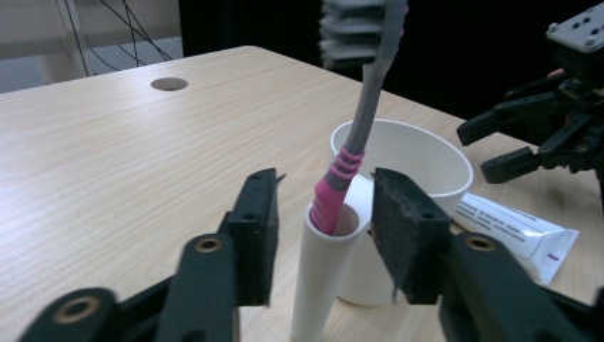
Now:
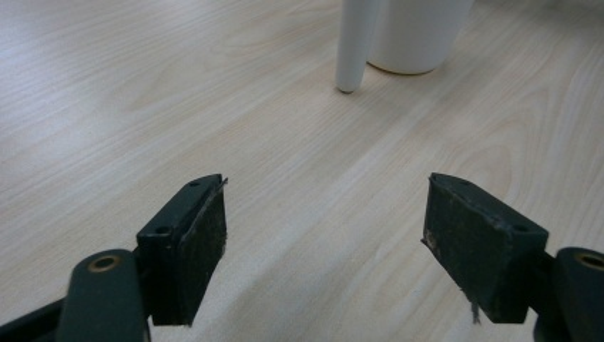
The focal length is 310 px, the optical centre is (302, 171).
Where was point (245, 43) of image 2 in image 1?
hidden
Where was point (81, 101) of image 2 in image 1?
out of view
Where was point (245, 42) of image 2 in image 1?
hidden
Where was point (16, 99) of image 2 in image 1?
out of view
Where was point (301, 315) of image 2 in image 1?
out of view
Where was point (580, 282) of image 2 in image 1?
on the gripper
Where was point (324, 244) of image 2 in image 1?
out of view
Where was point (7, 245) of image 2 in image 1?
out of view
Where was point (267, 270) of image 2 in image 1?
out of view
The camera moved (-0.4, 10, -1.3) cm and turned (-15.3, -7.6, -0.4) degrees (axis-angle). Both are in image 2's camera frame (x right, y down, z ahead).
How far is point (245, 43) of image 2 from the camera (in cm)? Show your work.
Same point in image 1: hidden, so can't triangulate
Depth by eye ≈ 23.8 cm
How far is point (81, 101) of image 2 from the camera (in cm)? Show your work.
Same point in image 1: out of view, so can't triangulate
Depth by eye ≈ 19.1 cm
